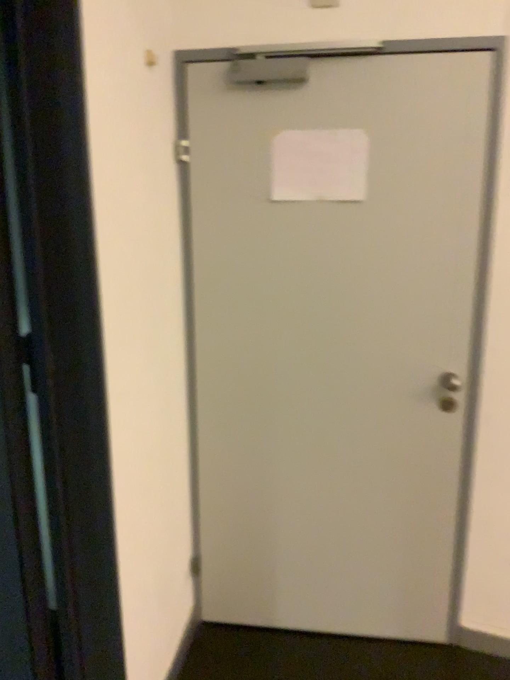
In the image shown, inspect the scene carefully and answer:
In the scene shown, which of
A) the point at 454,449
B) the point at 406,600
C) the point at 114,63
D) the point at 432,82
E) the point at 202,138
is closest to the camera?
the point at 114,63

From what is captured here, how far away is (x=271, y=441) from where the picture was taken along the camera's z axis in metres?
2.04

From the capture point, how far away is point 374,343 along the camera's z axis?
1915 mm

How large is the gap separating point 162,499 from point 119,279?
82cm

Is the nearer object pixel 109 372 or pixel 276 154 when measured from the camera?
pixel 109 372

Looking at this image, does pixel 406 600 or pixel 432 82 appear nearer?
pixel 432 82

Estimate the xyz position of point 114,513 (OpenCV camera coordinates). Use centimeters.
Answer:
(-37, 48, 152)

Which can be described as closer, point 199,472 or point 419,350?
point 419,350

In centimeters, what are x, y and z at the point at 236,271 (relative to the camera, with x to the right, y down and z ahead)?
(-6, -21, 192)

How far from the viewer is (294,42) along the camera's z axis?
172 cm

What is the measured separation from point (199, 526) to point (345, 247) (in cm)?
117

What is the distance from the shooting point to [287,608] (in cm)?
219

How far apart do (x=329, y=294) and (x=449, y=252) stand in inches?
15.7

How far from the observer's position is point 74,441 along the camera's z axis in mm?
1367

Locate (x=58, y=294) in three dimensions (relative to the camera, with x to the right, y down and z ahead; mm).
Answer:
(-438, -84, 1286)

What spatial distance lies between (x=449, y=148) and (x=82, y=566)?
1570mm

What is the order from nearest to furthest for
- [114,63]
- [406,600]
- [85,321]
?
[85,321] → [114,63] → [406,600]

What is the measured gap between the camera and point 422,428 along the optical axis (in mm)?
1960

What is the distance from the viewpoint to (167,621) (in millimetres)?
1970

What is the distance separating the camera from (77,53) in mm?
1205

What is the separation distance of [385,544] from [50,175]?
1661 millimetres

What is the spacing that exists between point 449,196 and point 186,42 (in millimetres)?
953

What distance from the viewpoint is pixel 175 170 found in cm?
189
